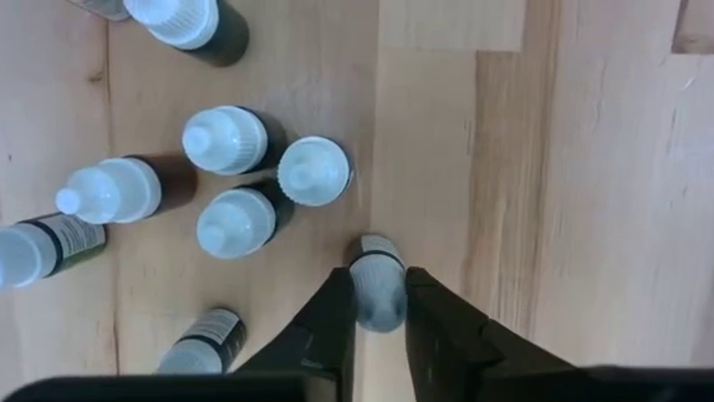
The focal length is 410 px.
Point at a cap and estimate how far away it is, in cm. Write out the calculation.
Location: (315, 169)
Edge pixels: (288, 196), (339, 146)
Apparent size = sqrt((339 - 288)**2 + (196 - 146)**2) = 71 px
Real size ~ 1.7 cm
Distance from the camera = focal length * real size / apparent size = 410 * 1.7 / 71 = 9.8 cm
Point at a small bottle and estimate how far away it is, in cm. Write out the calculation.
Location: (35, 248)
Edge pixels: (16, 224), (35, 280)
Apparent size = sqrt((35 - 16)**2 + (280 - 224)**2) = 59 px
Real size ~ 1.7 cm
Distance from the camera = focal length * real size / apparent size = 410 * 1.7 / 59 = 11.8 cm
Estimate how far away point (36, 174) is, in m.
0.141
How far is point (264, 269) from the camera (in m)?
0.142
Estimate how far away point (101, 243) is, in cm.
14.2
